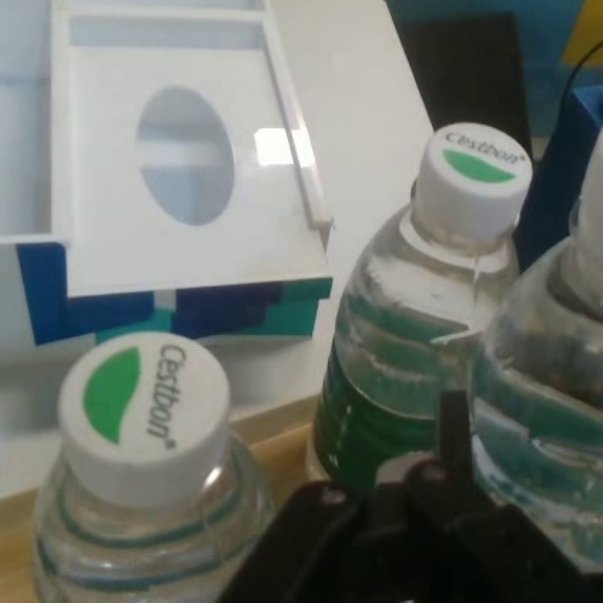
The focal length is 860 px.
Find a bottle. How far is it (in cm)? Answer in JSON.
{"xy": [153, 508], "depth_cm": 17.5}
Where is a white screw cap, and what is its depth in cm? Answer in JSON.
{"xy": [143, 401], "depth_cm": 16.9}
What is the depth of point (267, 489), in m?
0.22
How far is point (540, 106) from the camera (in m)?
1.43
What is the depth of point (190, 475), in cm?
17.3
